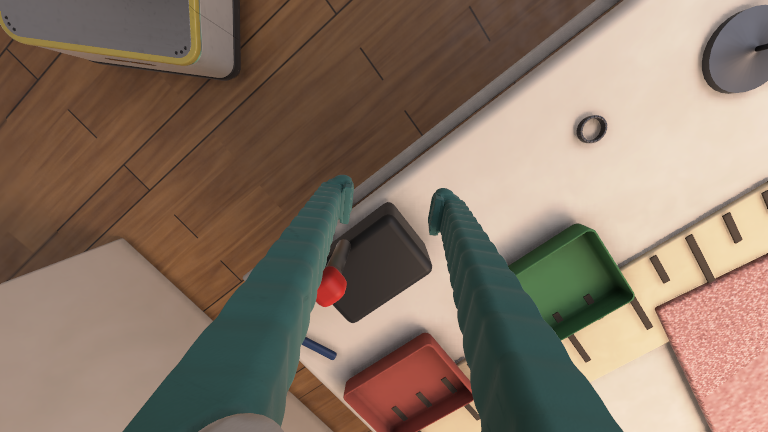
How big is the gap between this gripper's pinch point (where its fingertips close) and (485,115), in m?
0.174

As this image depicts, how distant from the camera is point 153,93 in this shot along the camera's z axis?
3.334 ft

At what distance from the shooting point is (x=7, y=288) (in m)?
0.805

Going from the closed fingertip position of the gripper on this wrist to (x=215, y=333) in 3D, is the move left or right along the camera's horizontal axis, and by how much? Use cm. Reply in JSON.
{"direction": "left", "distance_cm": 5.1}

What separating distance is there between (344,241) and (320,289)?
0.312ft

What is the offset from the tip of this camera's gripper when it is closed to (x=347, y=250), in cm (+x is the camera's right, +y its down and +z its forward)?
(-4.7, 5.0, -1.3)

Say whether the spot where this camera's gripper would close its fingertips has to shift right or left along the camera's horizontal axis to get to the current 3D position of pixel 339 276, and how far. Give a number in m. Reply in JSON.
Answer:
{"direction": "left", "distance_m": 0.045}

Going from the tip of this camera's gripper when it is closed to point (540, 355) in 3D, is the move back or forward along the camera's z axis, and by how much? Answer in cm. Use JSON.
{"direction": "back", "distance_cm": 22.3}

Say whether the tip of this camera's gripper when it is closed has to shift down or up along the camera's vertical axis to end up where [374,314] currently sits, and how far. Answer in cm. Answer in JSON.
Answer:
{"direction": "down", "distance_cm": 16.7}

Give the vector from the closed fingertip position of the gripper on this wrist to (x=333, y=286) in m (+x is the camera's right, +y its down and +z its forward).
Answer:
(-0.048, 0.068, -0.089)

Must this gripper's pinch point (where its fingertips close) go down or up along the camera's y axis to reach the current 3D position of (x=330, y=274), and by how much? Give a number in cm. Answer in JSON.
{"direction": "down", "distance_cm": 5.9}

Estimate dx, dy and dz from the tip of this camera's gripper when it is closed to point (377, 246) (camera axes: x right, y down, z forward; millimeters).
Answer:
(-15, 48, 8)

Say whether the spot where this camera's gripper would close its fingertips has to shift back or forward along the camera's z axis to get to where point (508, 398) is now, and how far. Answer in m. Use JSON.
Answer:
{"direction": "back", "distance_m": 0.234}

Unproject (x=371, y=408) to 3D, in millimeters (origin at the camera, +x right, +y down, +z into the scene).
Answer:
(-21, 327, 467)

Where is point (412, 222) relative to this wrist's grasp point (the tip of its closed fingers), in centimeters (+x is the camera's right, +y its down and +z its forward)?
(3.2, 2.2, 8.4)

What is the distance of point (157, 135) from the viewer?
1057mm

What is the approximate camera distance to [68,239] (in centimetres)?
118.1

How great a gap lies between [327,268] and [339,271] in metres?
0.025

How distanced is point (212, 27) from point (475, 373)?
1.036 meters

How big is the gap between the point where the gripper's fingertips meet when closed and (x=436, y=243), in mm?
125
